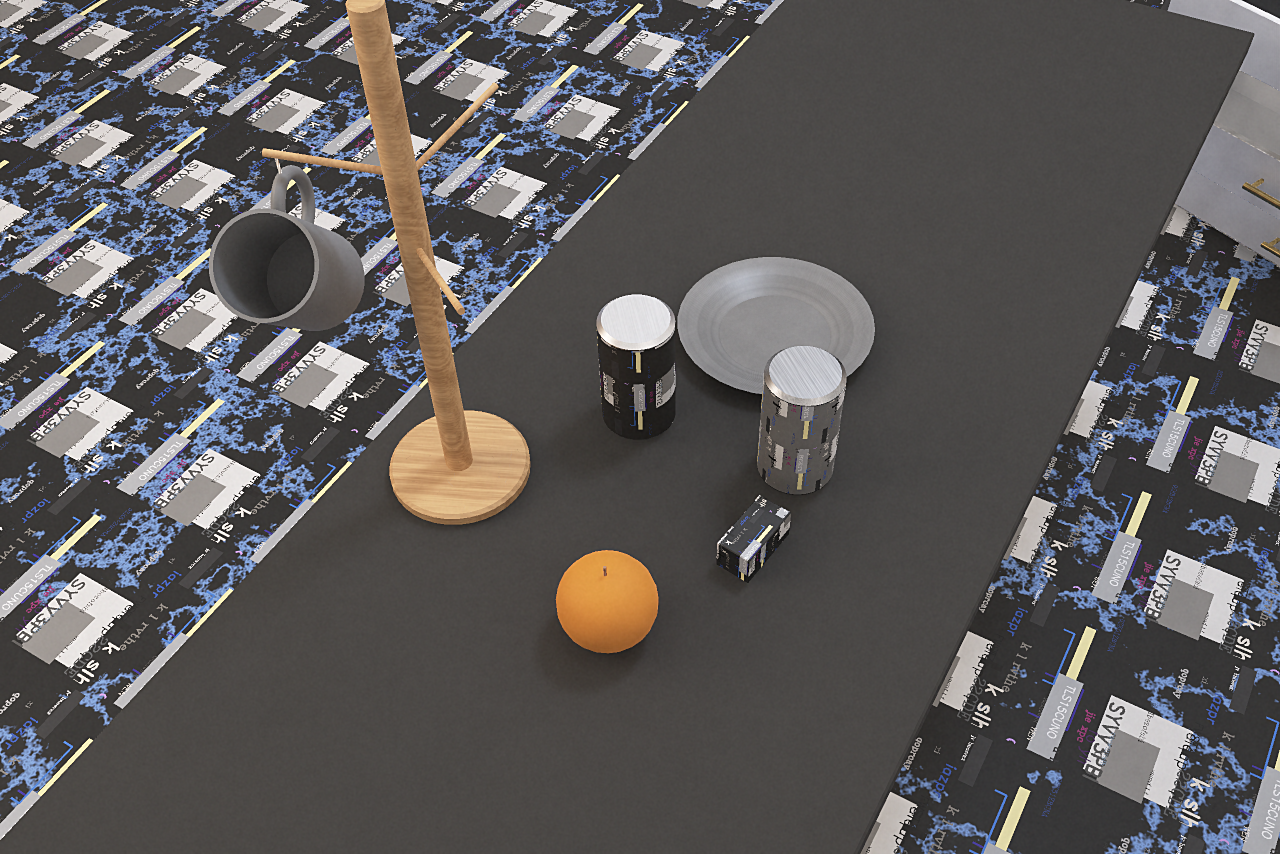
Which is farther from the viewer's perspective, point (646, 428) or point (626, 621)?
point (646, 428)

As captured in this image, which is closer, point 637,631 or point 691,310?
point 637,631

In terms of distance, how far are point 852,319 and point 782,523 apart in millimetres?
266

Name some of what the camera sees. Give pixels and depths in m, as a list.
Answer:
- plate [771, 318]: 1.224 m
- mug [282, 264]: 0.958 m

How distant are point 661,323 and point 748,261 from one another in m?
0.23

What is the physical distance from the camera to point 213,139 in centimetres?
254.6

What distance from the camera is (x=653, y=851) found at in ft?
2.91

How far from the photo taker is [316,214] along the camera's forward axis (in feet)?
7.83

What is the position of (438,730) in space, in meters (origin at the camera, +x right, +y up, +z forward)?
(-0.151, -0.227, 0.952)

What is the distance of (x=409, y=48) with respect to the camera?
2743 mm

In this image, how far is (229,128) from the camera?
2.57 metres

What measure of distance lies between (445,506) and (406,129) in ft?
1.16

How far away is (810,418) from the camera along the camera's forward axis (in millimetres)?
1009

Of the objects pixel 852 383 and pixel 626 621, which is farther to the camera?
pixel 852 383

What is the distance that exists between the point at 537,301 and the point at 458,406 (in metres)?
0.24

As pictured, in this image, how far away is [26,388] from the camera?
2.11m

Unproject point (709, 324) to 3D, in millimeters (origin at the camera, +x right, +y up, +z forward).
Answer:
(66, 98, 1215)

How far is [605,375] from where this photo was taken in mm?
1085
